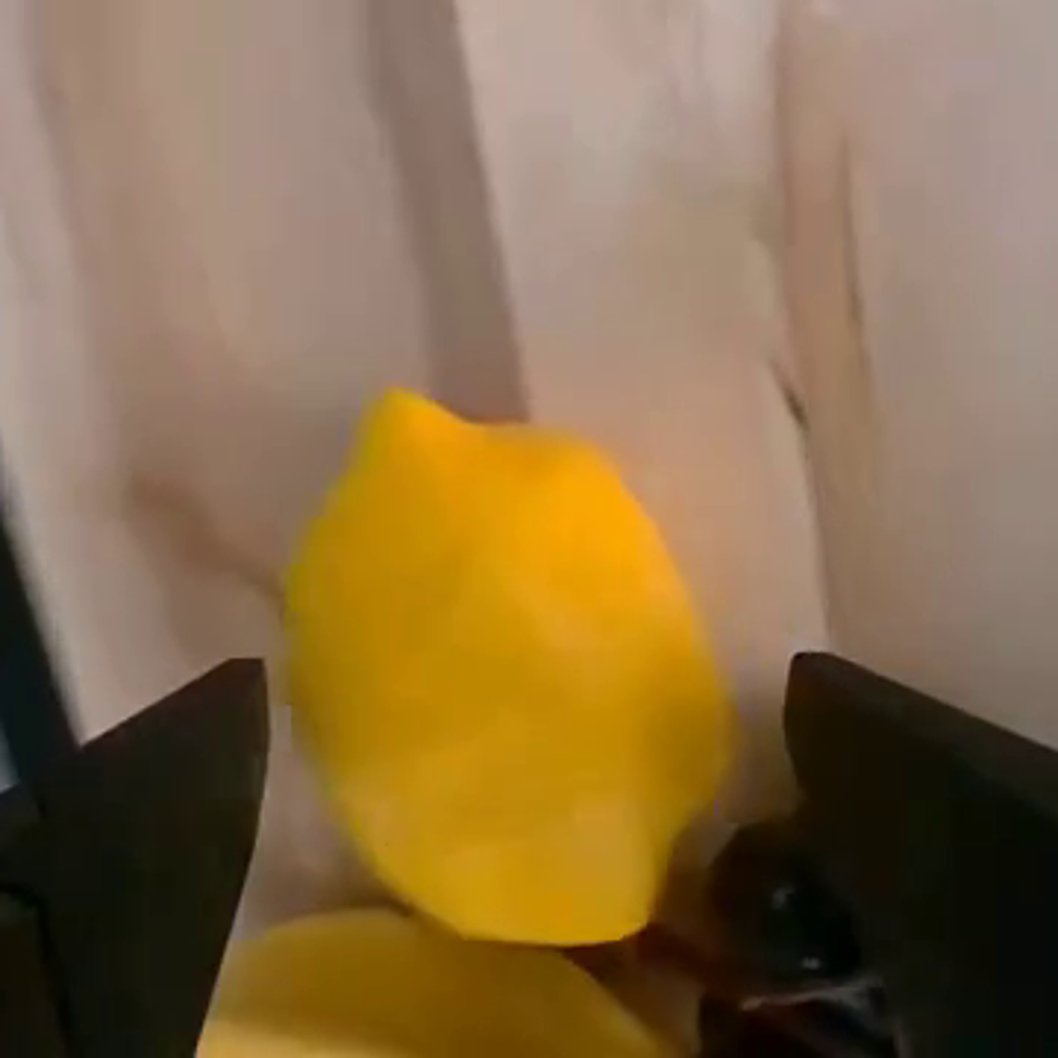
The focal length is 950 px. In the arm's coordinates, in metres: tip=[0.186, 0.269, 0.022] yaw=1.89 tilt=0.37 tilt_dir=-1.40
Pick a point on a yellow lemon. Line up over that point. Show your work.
Yellow lemon: pixel (504, 677)
Where the gripper would land: (554, 674)
Error right in the image ~ -0.005 m
Error up in the image ~ 0.000 m
Image right, in the arm's axes = (cos(yaw), sin(yaw)) = (cos(1.89), sin(1.89)) = (-0.314, 0.949)
Image up, in the arm's axes = (-sin(yaw), cos(yaw)) = (-0.949, -0.314)
Move = error right * image right + error up * image up = -0.005 * (-0.314, 0.949) + 0.000 * (-0.949, -0.314) = (0.002, -0.005) m
Target = tip + move = (0.186, 0.269) + (0.002, -0.005) = (0.188, 0.264) m
Distance to move = sqrt(0.002**2 + (-0.005)**2) = 0.005 m
Lined up before moving (within 0.02 m)? 0.005 < 0.02, so yes
